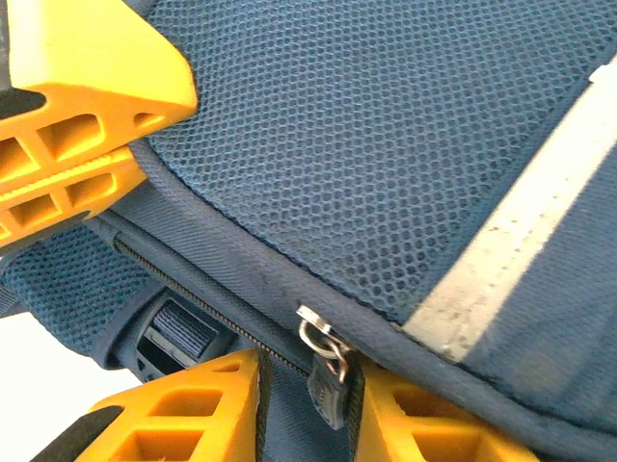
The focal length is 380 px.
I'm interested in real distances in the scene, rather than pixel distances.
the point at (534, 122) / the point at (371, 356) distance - 5.3 centimeters
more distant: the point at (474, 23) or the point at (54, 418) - the point at (54, 418)
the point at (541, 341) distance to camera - 5.8 centimeters
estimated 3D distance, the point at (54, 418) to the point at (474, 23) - 26.7 centimeters
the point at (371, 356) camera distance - 6.2 centimeters
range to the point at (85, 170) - 7.3 centimeters
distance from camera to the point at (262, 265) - 6.6 centimeters
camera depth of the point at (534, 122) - 7.0 centimeters
